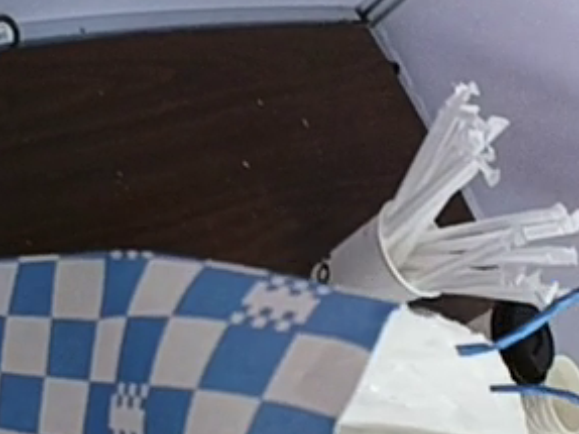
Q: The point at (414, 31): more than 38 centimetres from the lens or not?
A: yes
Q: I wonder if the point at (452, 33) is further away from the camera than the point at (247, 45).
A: yes
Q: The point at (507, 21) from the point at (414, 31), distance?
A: About 14 centimetres.
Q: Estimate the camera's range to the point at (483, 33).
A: Roughly 86 centimetres.
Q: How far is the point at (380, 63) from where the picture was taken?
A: Around 88 centimetres.
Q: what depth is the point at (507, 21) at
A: Estimated at 83 centimetres.
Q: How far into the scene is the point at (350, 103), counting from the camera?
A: Roughly 80 centimetres.
